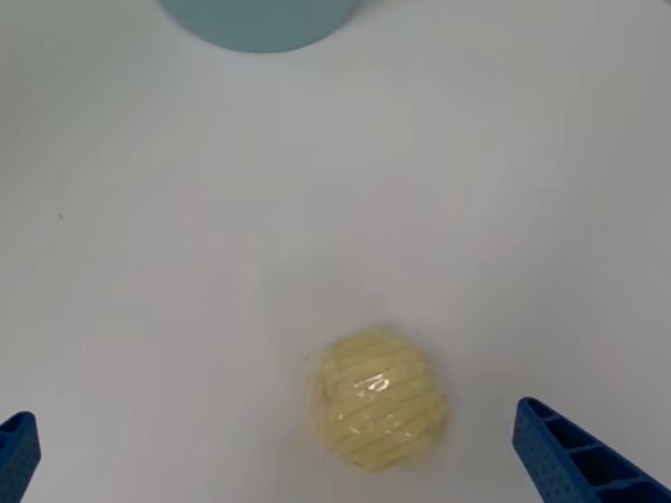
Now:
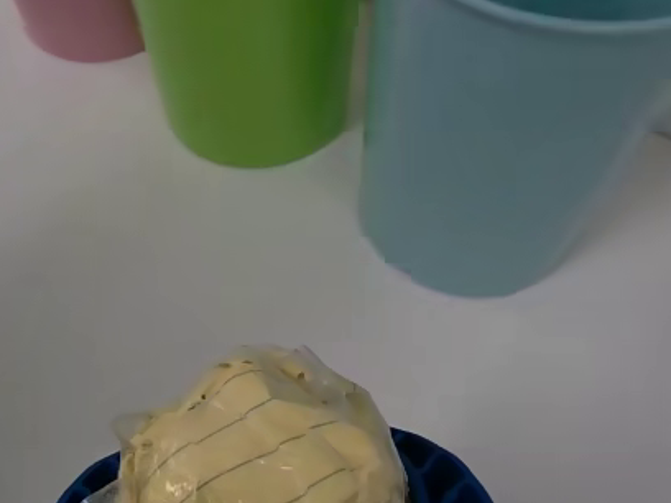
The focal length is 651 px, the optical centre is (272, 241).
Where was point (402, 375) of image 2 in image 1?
[184, 132]
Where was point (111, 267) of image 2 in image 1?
out of view
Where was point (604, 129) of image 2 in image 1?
out of view
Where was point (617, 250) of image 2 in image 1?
[410, 5]
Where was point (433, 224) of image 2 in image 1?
out of view
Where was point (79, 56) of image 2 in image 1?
out of view
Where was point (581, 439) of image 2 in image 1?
[355, 183]
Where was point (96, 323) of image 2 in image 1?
out of view
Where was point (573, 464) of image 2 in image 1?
[345, 206]
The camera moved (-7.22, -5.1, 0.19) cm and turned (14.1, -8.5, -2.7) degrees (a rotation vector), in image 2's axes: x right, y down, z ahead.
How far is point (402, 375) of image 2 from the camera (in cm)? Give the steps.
In image 1: (184, 132)
Lens distortion: small
Without the rotation = (184, 132) rotated by (-14.1, 8.5, 2.7) degrees = (283, 292)
Disparity in x = 283 - 402 = -119 px
Pixels from centre = 283 - 272 = 11 px
Depth = (focal length * move right - pixels from centre * move ahead) / disparity = (651 * (-7.22) - 11 * 0.19) / (-119) = (-4700.22 - 2.09) / (-119) = -4702.31 / (-119) = 39.5 cm
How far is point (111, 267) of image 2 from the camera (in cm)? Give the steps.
In image 1: out of view, so can't triangulate
Estimated depth ≈ 44.6 cm
